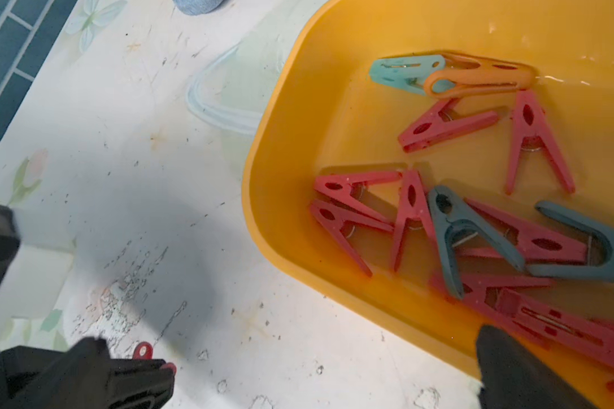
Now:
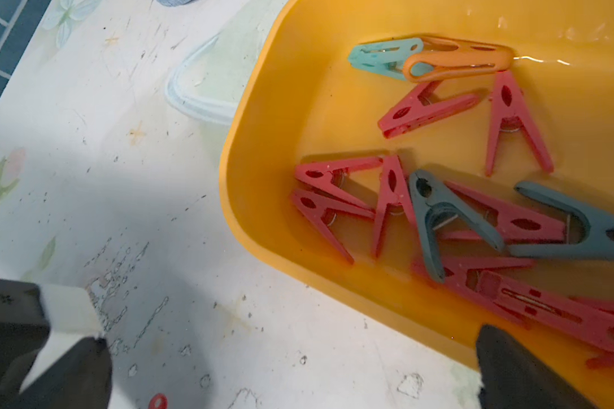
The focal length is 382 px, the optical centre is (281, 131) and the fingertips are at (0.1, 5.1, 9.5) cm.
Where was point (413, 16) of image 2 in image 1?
[435, 32]
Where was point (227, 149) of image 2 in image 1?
[251, 158]
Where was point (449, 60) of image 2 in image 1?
[471, 78]
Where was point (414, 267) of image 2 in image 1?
[433, 282]
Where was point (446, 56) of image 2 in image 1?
[468, 73]
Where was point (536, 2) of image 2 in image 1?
[559, 24]
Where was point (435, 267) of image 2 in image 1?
[454, 283]
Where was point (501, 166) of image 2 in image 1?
[522, 185]
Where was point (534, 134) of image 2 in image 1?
[555, 154]
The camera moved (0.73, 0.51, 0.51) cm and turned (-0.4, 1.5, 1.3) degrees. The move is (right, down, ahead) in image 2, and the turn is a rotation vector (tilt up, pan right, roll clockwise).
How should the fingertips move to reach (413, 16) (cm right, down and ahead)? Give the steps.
Match in image 1: (435, 32)
Lens distortion: small, but non-square pixels can throw off triangulation
Estimated depth ≈ 23.6 cm
Right of the camera ≈ 8.2 cm
Down from the camera ≈ -6.7 cm
From the fingertips = (right, down, depth) − fingertips = (8.2, -6.7, 23.6) − (0.1, 5.1, 9.5) = (8.1, -11.8, 14.1) cm
Between the fingers? no
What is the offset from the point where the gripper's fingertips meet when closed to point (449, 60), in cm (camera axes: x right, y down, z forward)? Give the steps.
Match in image 1: (471, 78)
Lens distortion: small, but non-square pixels can throw off triangulation
Estimated depth ≈ 22.0 cm
Right of the camera ≈ 9.7 cm
Down from the camera ≈ -3.8 cm
From the fingertips = (right, down, depth) − fingertips = (9.7, -3.8, 22.0) − (0.1, 5.1, 9.5) = (9.6, -8.9, 12.5) cm
Between the fingers? no
